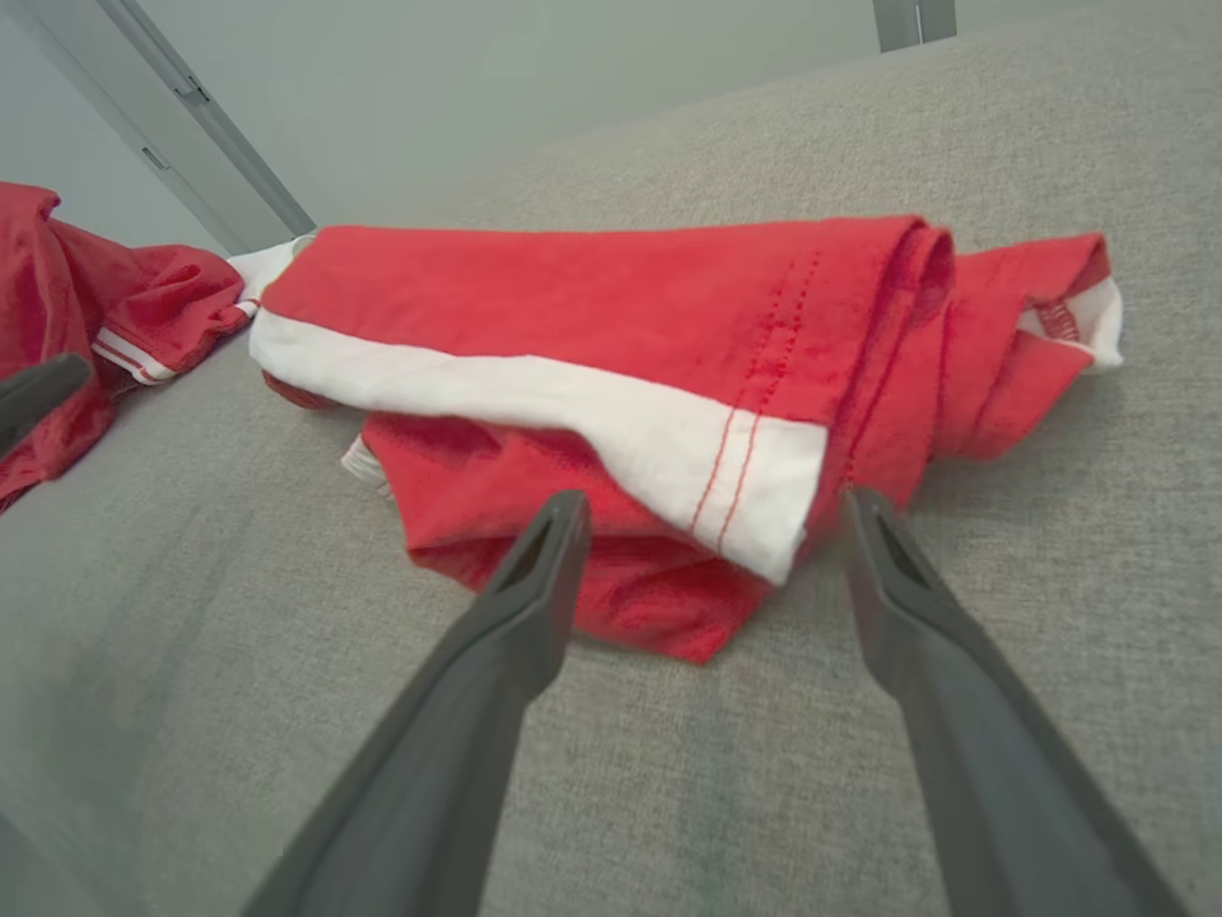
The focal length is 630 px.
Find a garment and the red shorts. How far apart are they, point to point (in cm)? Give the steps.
Garment: pixel (92, 317), depth: about 38.9 cm
Red shorts: pixel (588, 331), depth: about 14.0 cm
Difference in the image plane: about 36.9 cm
Depth difference = 38.9 - 14.0 = 24.9 cm
Distance = sqrt(difference in the image plane^2 + depth difference^2) = sqrt(36.9^2 + 24.9^2) = 44.5 cm
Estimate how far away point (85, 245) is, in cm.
39.1
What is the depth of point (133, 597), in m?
0.259
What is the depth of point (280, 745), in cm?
18.1
